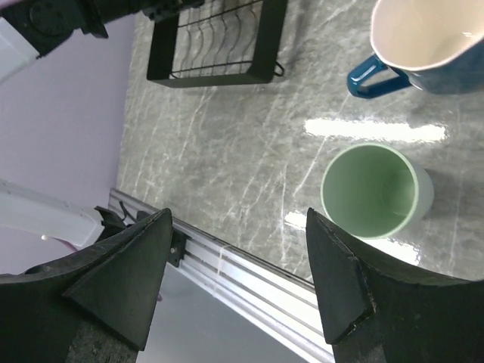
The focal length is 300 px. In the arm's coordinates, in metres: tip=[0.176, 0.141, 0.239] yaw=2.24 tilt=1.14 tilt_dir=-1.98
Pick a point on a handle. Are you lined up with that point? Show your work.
Handle: at (372, 66)
Where the gripper would land, going straight down: (400, 206)
Error right in the image ≈ 0.015 m (measured in the arm's xy plane; from this camera angle, the point appears left of the landing spot)
Error up in the image ≈ 0.114 m
Image right, in the arm's axes = (cos(yaw), sin(yaw)) = (cos(2.24), sin(2.24)) = (-0.620, 0.784)
Image up, in the arm's axes = (-sin(yaw), cos(yaw)) = (-0.784, -0.620)
Move = error right × image right + error up × image up = 0.015 × (-0.620, 0.784) + 0.114 × (-0.784, -0.620) = (-0.099, -0.059) m
Goal = tip + move = (0.176, 0.141) + (-0.099, -0.059) = (0.077, 0.082) m
Length of the move = √((-0.099)² + (-0.059)²) = 0.115 m
Lined up (within 0.02 m)? 0.115 ≥ 0.02, so no
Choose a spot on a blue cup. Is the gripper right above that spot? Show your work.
Blue cup: at (427, 41)
Where the gripper would land, going straight down: (400, 206)
Error right in the image ≈ 0.039 m
Error up in the image ≈ 0.152 m
Image right, in the arm's axes = (cos(yaw), sin(yaw)) = (cos(2.24), sin(2.24)) = (-0.620, 0.784)
Image up, in the arm's axes = (-sin(yaw), cos(yaw)) = (-0.784, -0.620)
Move = error right × image right + error up × image up = 0.039 × (-0.620, 0.784) + 0.152 × (-0.784, -0.620) = (-0.143, -0.064) m
Goal = tip + move = (0.176, 0.141) + (-0.143, -0.064) = (0.033, 0.077) m
Length of the move = √((-0.143)² + (-0.064)²) = 0.157 m
Lined up (within 0.02 m)? 0.157 ≥ 0.02, so no
